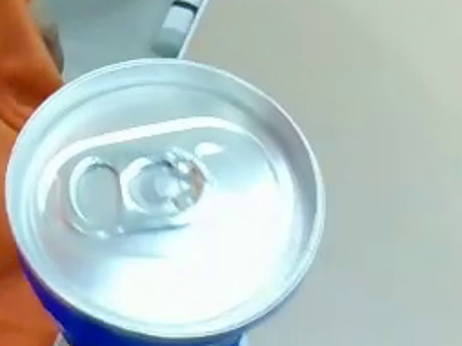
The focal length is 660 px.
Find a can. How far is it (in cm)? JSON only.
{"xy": [162, 257], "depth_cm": 10.0}
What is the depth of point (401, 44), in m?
0.292
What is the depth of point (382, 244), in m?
0.242
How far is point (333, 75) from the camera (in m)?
0.281
